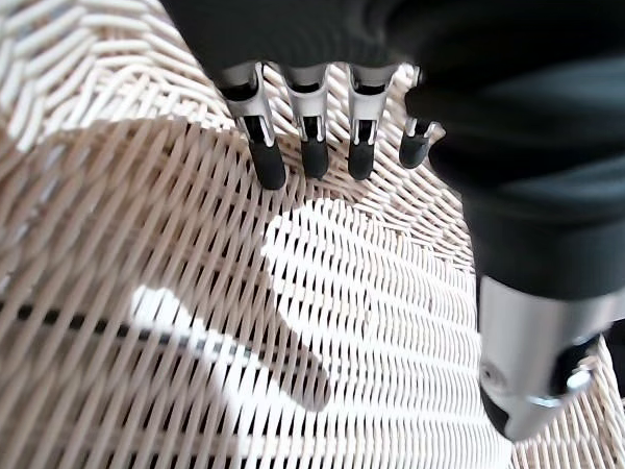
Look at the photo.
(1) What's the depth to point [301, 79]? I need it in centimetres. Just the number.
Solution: 9.9
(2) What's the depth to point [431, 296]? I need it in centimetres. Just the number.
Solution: 20.1
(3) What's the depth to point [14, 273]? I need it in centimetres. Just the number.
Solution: 8.7
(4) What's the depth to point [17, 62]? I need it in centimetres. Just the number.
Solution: 9.1
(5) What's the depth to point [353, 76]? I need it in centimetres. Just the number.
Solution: 10.5
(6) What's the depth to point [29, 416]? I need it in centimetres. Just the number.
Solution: 7.9
